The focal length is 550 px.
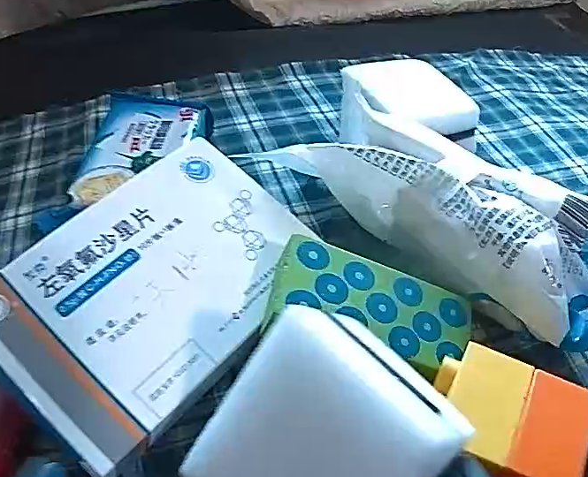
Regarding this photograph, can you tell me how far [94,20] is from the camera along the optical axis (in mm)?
385

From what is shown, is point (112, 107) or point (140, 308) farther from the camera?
point (112, 107)

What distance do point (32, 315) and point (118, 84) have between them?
8.50 inches

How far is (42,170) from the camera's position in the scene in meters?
0.247

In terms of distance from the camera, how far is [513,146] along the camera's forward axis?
0.267m

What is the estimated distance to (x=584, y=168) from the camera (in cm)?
25.5

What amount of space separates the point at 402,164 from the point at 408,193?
1.0cm

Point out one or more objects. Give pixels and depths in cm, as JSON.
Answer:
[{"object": "smooth white foam block", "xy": [322, 453], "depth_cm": 9.5}, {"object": "orange-and-yellow plastic block", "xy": [525, 427], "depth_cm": 11.4}, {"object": "white cardboard medicine box", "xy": [127, 285], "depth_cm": 14.8}]

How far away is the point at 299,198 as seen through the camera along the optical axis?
0.749ft

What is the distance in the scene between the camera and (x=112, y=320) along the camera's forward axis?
0.141 m

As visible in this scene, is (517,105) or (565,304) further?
(517,105)

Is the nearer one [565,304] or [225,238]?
[565,304]

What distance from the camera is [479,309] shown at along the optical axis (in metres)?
0.165

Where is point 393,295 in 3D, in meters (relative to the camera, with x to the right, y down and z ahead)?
(0.029, 0.016, 0.156)

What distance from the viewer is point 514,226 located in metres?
0.154

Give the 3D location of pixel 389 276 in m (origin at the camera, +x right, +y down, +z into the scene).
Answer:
(0.028, 0.011, 0.160)

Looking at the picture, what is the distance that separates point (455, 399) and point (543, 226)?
0.066m

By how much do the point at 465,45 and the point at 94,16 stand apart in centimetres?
28.1
